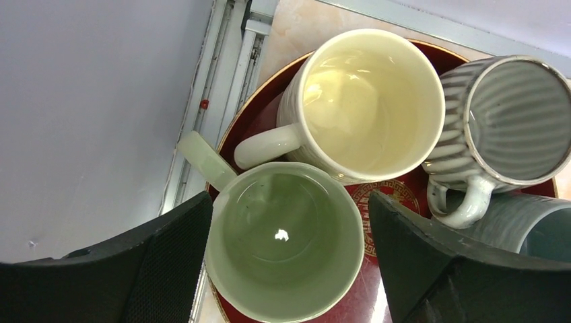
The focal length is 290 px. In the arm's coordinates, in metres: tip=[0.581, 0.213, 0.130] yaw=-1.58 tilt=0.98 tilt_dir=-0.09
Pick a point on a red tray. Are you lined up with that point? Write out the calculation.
Red tray: pixel (361, 307)
Going straight down, the gripper lands at: (280, 197)
Gap right in the picture: about 0.075 m
Gap up in the picture: about -0.095 m
Picture right, in the arm's axes = (cos(yaw), sin(yaw)) = (cos(-1.58), sin(-1.58)) = (-0.009, -1.000)
Picture up, in the arm's axes = (-sin(yaw), cos(yaw)) = (1.000, -0.009)
Move = gap right * picture right + gap up * picture up = 0.075 * (-0.009, -1.000) + (-0.095) * (1.000, -0.009) = (-0.096, -0.074) m
Goal = tip + move = (0.581, 0.213) + (-0.096, -0.074) = (0.485, 0.139) m
Length of the move = sqrt((-0.096)^2 + (-0.074)^2) = 0.121 m
Lined up (within 0.02 m)? 0.121 >= 0.02, so no
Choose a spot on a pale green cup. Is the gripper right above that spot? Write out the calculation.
Pale green cup: pixel (286, 245)
Going straight down, the gripper lands at: (280, 197)
Gap right in the picture: about 0.005 m
Gap up in the picture: about -0.034 m
Picture right, in the arm's axes = (cos(yaw), sin(yaw)) = (cos(-1.58), sin(-1.58)) = (-0.009, -1.000)
Picture up, in the arm's axes = (-sin(yaw), cos(yaw)) = (1.000, -0.009)
Move = gap right * picture right + gap up * picture up = 0.005 * (-0.009, -1.000) + (-0.034) * (1.000, -0.009) = (-0.034, -0.005) m
Goal = tip + move = (0.581, 0.213) + (-0.034, -0.005) = (0.547, 0.208) m
Length of the move = sqrt((-0.034)^2 + (-0.005)^2) = 0.034 m
Lined up (within 0.02 m)? 0.034 >= 0.02, so no
